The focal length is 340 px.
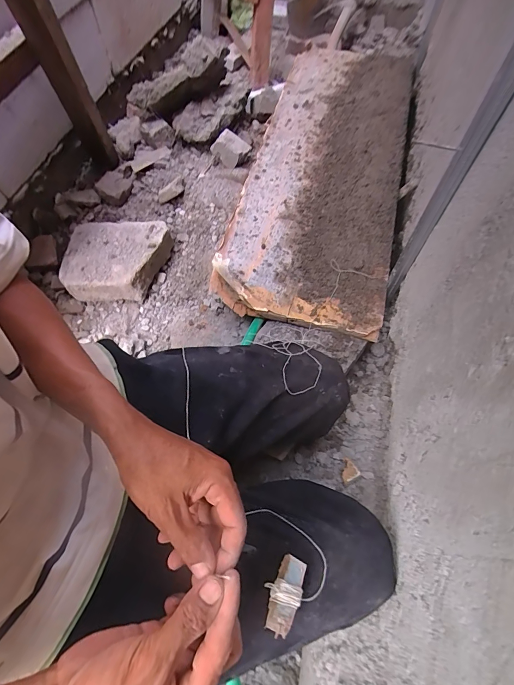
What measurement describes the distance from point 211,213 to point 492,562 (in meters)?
0.947

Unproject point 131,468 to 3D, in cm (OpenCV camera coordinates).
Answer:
(-9.9, 10.0, 27.0)

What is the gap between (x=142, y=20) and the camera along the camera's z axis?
111.1 centimetres

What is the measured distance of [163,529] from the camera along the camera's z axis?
0.262 metres

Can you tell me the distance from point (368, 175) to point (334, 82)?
1.396 feet

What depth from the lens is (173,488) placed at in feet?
0.877

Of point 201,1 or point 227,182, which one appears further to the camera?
point 201,1

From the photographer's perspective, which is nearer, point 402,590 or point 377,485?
point 402,590

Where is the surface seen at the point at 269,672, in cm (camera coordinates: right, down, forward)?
(1.9, 49.9, 51.7)

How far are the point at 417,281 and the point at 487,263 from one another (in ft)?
0.792

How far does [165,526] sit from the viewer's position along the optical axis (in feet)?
0.860

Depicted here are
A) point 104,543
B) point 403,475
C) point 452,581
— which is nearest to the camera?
point 452,581

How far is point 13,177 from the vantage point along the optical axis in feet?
2.680

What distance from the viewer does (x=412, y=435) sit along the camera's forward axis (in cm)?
46.3

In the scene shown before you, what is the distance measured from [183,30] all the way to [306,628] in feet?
6.105

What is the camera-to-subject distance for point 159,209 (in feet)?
3.204

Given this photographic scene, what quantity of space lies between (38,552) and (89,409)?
15.3cm

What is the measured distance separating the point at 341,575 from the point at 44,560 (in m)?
0.293

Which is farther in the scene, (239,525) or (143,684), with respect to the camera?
(239,525)

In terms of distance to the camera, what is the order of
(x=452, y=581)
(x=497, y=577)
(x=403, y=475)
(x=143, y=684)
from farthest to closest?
(x=403, y=475) → (x=452, y=581) → (x=497, y=577) → (x=143, y=684)

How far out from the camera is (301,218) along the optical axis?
0.829 metres

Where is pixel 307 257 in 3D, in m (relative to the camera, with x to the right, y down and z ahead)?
(0.114, -0.193, 0.774)

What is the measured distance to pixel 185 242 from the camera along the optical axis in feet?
3.023
